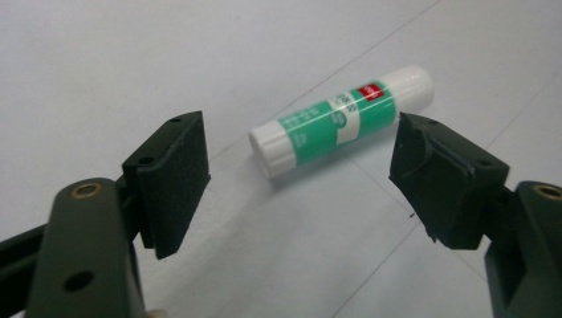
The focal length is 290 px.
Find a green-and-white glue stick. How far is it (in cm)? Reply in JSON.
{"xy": [298, 137], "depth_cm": 13.3}
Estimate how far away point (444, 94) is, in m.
0.172
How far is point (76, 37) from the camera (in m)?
0.195
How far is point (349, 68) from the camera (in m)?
0.182
